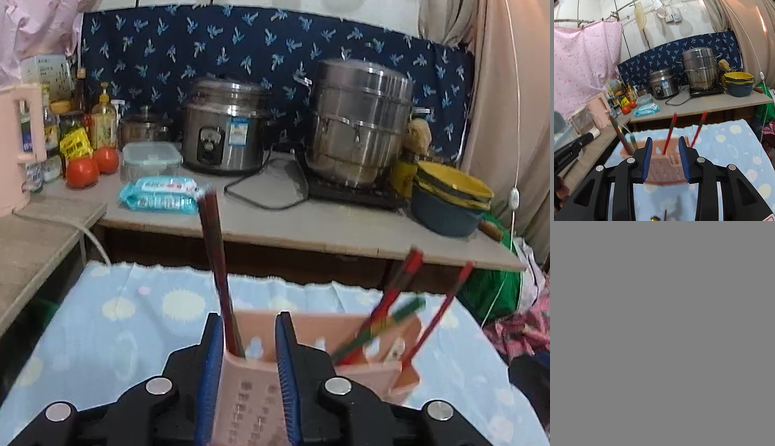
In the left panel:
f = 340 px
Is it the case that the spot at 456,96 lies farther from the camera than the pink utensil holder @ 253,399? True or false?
True

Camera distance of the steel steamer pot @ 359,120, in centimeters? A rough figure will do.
That's 79 centimeters.

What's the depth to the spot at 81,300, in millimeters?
That's 409 millimeters.

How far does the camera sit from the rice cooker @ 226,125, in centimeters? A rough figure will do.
Estimated at 85 centimeters.

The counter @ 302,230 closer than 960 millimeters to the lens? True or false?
True

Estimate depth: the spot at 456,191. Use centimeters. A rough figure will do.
74 centimeters or so.

